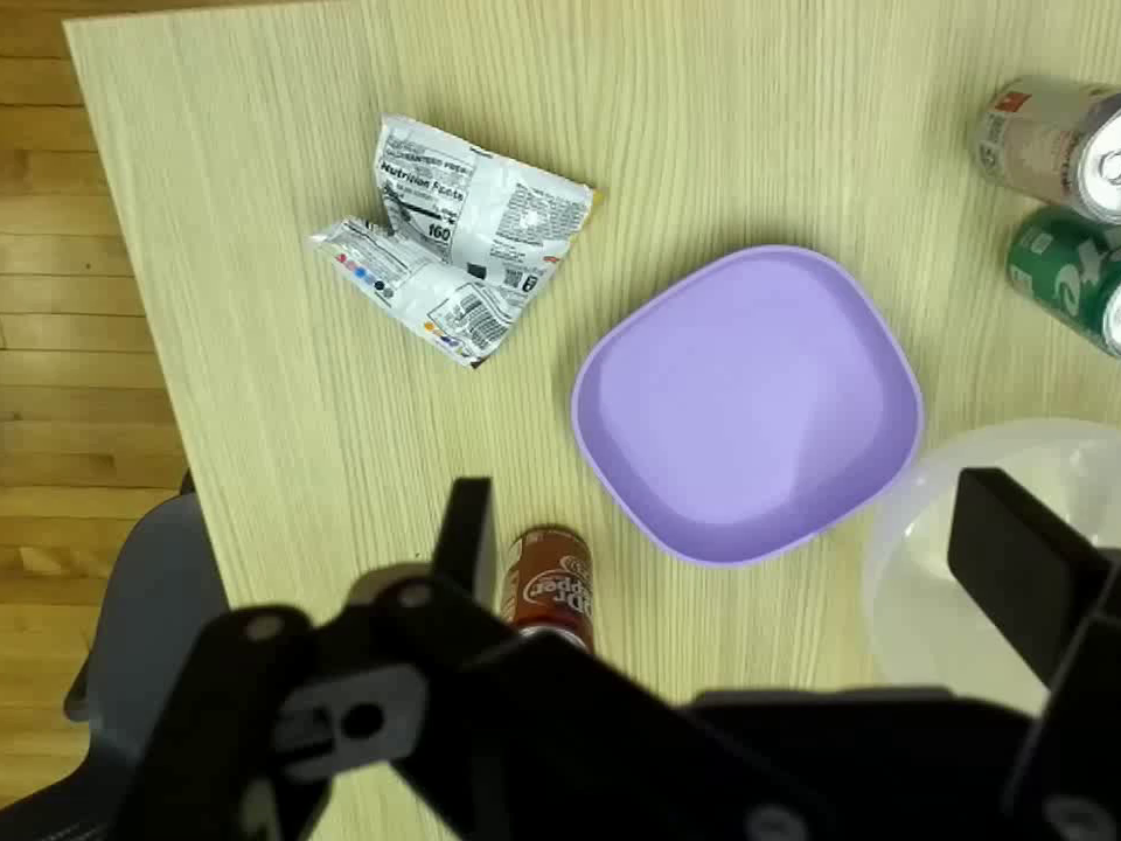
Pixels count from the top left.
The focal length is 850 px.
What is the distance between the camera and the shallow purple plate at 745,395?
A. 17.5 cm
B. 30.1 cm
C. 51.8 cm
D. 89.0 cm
C
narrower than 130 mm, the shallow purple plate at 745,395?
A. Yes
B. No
B
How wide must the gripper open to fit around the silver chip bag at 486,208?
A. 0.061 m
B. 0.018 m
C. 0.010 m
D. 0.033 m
A
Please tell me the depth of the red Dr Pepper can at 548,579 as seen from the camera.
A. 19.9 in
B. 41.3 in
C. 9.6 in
A
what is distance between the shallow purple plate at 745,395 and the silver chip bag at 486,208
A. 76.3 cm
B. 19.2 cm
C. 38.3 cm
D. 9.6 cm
B
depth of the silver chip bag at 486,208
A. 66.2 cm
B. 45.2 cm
B
